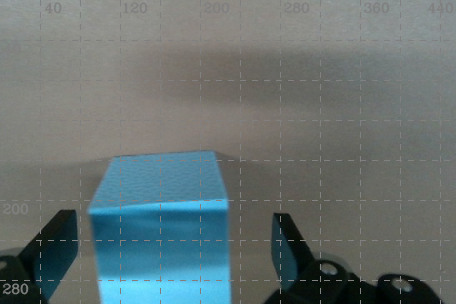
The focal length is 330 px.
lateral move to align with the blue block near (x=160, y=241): 0.2 in left
